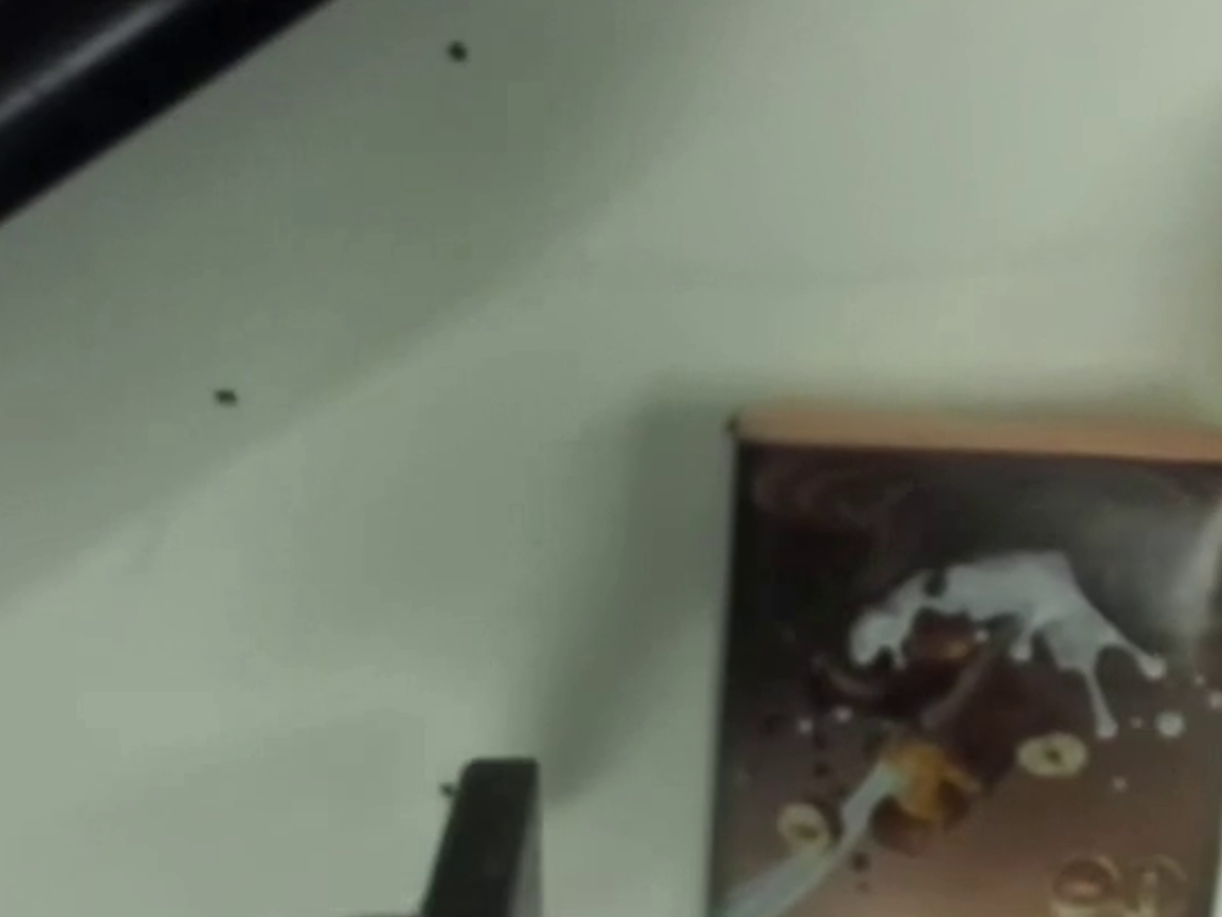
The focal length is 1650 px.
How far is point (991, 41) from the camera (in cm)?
15.4
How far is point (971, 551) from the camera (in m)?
0.14
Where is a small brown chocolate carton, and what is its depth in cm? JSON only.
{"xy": [985, 565], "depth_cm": 14.2}
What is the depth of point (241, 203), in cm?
16.0
